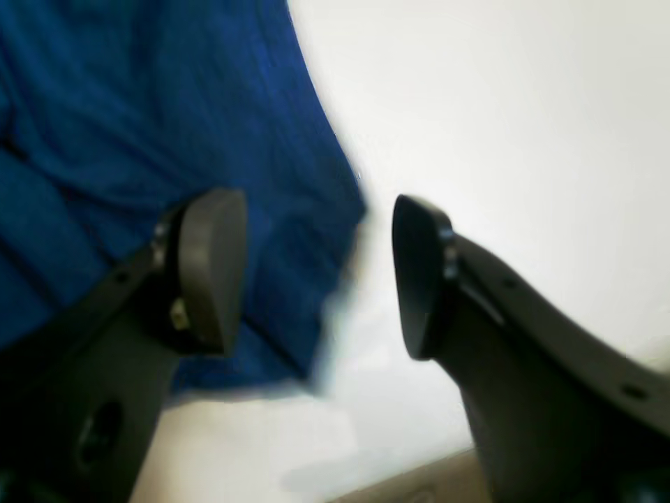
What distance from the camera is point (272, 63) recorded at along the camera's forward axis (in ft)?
0.558

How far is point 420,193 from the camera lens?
182 millimetres

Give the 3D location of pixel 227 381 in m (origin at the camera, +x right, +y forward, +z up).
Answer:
(-0.056, 0.196, -0.068)

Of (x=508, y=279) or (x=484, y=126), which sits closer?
(x=508, y=279)

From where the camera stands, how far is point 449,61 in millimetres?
174

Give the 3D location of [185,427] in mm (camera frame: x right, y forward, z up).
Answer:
(-80, 200, -94)

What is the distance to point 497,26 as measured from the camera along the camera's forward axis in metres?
0.172

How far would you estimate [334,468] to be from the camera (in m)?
0.203

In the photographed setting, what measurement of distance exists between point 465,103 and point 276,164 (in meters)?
0.090

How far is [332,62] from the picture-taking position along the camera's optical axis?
173 mm

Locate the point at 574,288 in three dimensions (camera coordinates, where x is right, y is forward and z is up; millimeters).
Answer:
(114, 189, -18)

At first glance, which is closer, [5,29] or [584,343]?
[584,343]

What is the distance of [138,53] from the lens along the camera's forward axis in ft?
0.545

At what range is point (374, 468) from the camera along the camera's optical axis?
0.203 metres

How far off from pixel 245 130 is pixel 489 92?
112 millimetres

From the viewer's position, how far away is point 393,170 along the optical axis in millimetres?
181

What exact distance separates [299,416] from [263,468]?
37 millimetres

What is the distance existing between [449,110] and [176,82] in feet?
0.408

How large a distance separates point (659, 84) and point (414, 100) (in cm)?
10.9

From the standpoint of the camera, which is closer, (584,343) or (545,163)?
(584,343)

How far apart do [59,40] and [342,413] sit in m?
0.220
